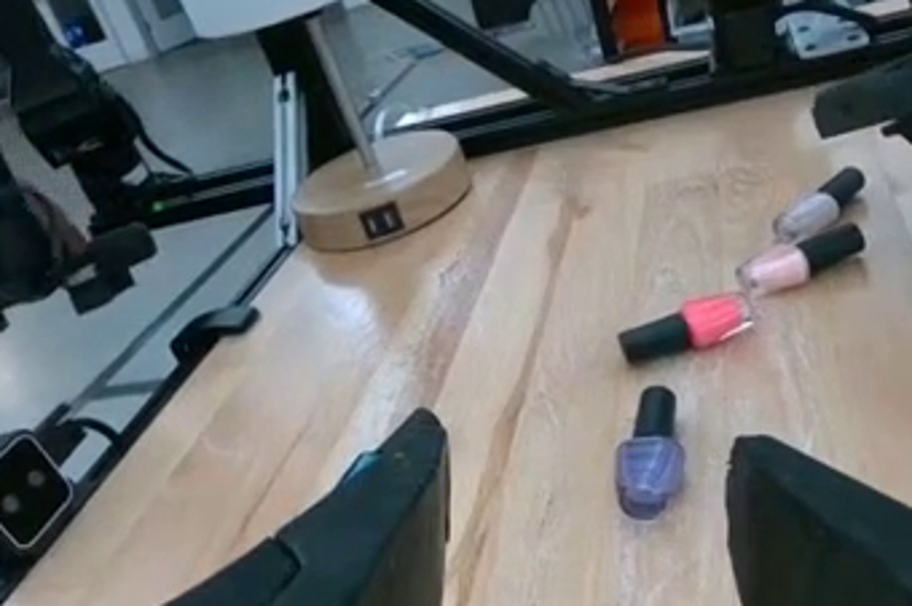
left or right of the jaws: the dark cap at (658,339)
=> right
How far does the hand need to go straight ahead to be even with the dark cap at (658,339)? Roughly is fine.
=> roughly 28 centimeters
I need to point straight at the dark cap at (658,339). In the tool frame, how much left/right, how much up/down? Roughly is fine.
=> 6 centimeters right, 9 centimeters down
